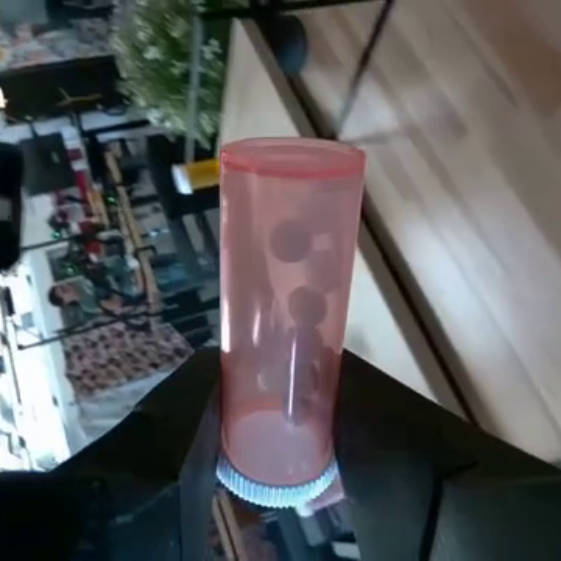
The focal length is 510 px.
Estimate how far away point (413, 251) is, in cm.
51.1
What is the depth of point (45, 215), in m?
4.128
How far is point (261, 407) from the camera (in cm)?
9.4
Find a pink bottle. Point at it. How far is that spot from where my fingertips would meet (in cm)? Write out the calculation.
Where the fingertips would meet: pixel (282, 373), depth ≈ 11.0 cm
Pink bottle: pixel (292, 178), depth ≈ 8.3 cm
Forward = object depth - fingertip depth = 8.3 - 11.0 = -2.7 cm
Right of the fingertips ≈ -0.1 cm
Down from the fingertips ≈ -3.7 cm
Total distance = √(forward² + right² + down²) = √((-2.7)² + (-0.1)² + (-3.7)²) = 4.6 cm
